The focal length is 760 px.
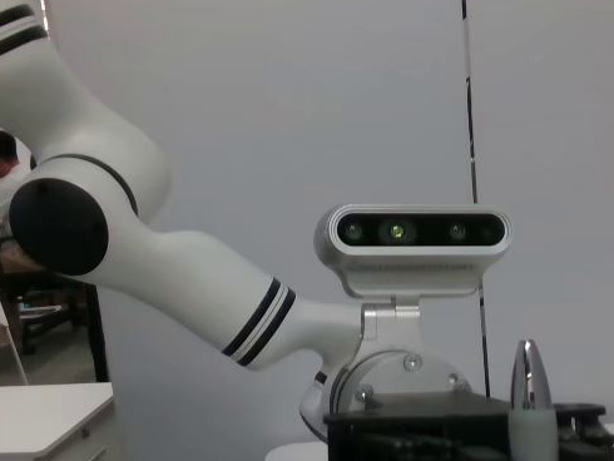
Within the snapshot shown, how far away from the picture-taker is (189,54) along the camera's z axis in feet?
2.559

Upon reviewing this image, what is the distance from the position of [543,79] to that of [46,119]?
1.617 feet

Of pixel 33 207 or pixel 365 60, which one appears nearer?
pixel 33 207

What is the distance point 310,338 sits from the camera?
0.461m

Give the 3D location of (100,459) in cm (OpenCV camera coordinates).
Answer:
(-42.4, 47.3, 160.0)

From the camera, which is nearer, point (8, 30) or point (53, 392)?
point (8, 30)

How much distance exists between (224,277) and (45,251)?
0.327ft

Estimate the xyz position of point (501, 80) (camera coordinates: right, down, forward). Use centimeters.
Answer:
(19.6, -15.1, 76.0)

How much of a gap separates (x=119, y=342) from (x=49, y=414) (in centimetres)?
83.1

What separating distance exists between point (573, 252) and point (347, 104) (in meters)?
0.279

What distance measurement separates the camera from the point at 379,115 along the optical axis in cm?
77.7

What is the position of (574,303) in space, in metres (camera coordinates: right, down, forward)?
(0.281, 0.077, 0.783)

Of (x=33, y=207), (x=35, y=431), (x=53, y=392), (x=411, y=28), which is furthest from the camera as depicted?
(x=53, y=392)

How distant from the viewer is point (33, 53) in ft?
1.473

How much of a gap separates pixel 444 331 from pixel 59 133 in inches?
18.60

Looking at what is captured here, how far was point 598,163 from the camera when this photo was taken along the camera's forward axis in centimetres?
75.8

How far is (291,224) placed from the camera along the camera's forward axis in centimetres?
78.9

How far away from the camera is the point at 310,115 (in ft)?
2.560

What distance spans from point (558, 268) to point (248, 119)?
0.356m

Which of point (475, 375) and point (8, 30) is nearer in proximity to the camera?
point (8, 30)

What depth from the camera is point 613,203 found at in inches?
29.98

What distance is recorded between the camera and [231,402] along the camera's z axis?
816 mm

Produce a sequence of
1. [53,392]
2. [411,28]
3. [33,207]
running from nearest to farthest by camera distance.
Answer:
[33,207], [411,28], [53,392]
